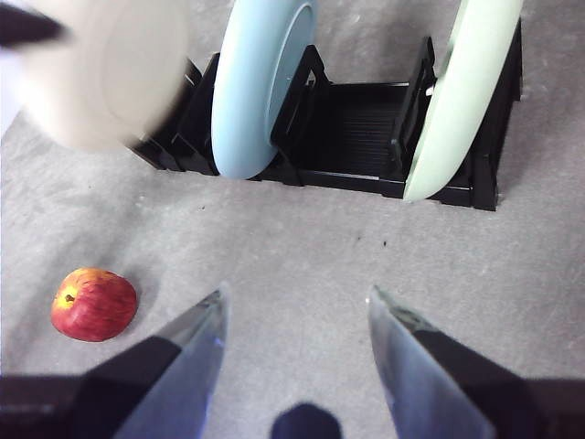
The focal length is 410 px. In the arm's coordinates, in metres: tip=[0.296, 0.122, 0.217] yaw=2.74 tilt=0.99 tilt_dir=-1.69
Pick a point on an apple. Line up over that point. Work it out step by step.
Apple: at (93, 304)
Going straight down, the gripper lands at: (410, 397)
Gap right in the image ≈ -0.272 m
Gap up in the image ≈ 0.088 m
Image right, in the arm's axes = (cos(yaw), sin(yaw)) = (cos(2.74), sin(2.74)) = (-0.920, 0.391)
Image up, in the arm's axes = (-sin(yaw), cos(yaw)) = (-0.391, -0.920)
Move = gap right * image right + gap up * image up = -0.272 * (-0.920, 0.391) + 0.088 * (-0.391, -0.920) = (0.216, -0.187) m
Goal = tip + move = (0.296, 0.122) + (0.216, -0.187) = (0.512, -0.065) m
Length of the move = sqrt(0.216^2 + (-0.187)^2) = 0.286 m
Lined up already (within 0.02 m)? 0.286 >= 0.02, so no
